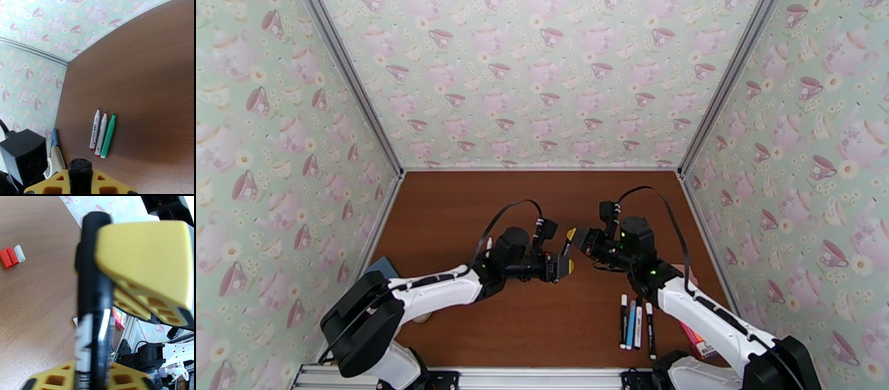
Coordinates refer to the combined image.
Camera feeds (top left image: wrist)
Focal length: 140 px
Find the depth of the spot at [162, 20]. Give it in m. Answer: 0.297 m
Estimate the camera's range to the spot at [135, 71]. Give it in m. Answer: 0.345 m
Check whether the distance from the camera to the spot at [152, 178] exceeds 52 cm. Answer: no
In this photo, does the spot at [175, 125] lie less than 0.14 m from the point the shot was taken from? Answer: no
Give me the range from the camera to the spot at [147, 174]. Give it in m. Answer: 0.225 m
